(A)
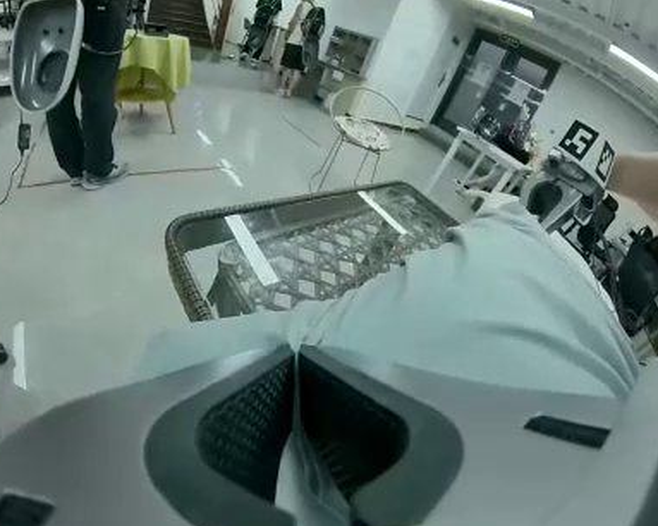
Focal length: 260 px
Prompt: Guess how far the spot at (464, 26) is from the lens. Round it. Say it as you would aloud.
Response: three hundred fifty centimetres

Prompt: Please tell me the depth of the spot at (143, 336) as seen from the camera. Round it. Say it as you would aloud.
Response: seventy-five centimetres

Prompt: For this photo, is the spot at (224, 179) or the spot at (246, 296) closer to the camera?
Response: the spot at (246, 296)

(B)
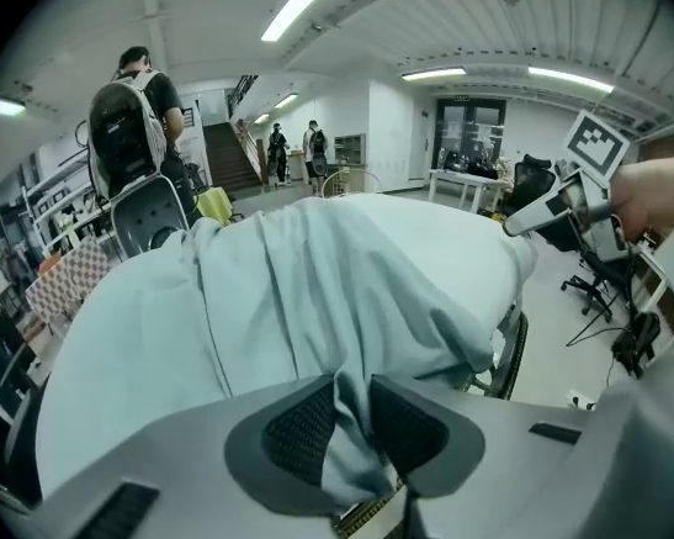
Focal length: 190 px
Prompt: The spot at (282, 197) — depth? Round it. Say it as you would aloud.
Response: three hundred eighty-three centimetres

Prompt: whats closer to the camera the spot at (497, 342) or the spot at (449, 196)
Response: the spot at (497, 342)

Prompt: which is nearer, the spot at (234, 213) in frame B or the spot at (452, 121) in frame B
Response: the spot at (234, 213) in frame B

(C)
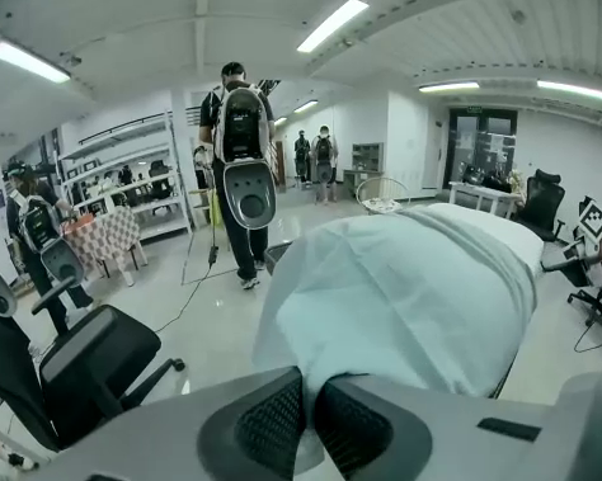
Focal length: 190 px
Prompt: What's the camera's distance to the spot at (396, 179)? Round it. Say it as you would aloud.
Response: four hundred four centimetres

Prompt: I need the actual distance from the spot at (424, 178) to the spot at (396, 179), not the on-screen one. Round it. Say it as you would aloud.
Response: one hundred fifteen centimetres

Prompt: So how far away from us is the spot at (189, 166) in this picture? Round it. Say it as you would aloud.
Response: three hundred nineteen centimetres

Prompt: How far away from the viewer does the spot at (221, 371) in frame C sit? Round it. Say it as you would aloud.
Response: eighty-four centimetres

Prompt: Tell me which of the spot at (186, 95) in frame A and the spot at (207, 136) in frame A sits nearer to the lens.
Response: the spot at (207, 136) in frame A

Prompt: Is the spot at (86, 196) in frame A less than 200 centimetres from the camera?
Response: yes

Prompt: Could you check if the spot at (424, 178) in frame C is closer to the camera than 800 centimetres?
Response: yes

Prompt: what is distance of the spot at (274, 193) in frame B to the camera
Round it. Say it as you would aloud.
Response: three hundred seventy-one centimetres

